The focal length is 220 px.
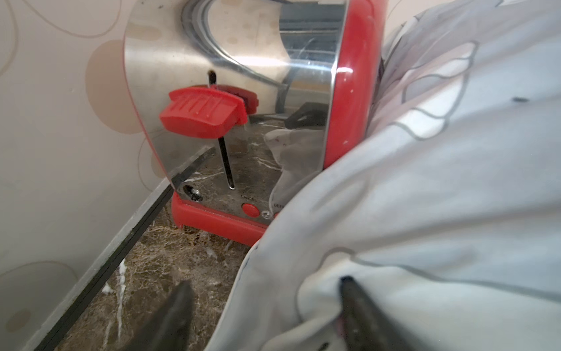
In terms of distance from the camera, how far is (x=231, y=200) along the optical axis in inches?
6.79

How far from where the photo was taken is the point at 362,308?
79mm

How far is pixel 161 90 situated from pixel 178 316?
0.356 ft

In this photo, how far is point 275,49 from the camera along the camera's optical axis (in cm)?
10.4

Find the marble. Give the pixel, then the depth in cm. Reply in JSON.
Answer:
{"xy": [163, 278], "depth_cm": 21.1}

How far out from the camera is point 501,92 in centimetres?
8.4

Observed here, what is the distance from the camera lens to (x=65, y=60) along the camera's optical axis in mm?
203

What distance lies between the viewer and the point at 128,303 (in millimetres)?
199

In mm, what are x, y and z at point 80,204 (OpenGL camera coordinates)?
(-225, -30, -238)

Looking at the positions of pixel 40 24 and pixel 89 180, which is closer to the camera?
pixel 40 24

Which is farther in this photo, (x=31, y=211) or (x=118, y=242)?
(x=118, y=242)

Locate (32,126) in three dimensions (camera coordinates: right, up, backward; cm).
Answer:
(-22.8, 4.2, -18.9)

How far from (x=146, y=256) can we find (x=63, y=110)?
0.161 m

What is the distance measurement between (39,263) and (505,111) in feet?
1.178

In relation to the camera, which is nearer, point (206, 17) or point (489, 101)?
point (489, 101)

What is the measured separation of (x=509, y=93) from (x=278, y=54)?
89 mm

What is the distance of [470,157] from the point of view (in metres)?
0.080

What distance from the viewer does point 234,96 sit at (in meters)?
0.111
